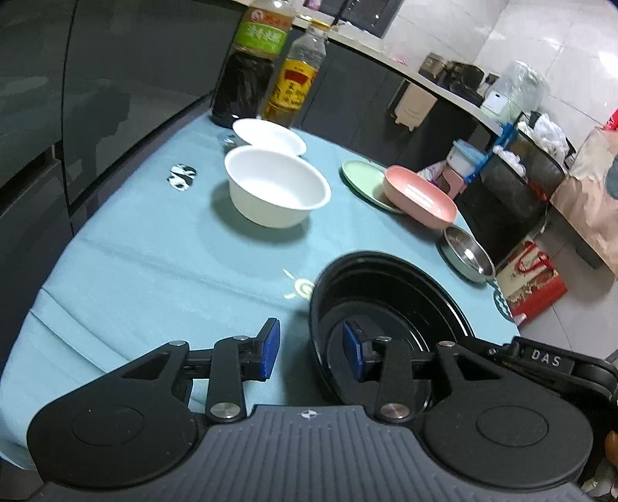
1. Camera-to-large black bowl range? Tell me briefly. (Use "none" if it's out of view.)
Roughly 10.5 inches from the viewpoint.
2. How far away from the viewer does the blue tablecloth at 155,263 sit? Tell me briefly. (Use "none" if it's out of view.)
I'd say 8.4 inches.
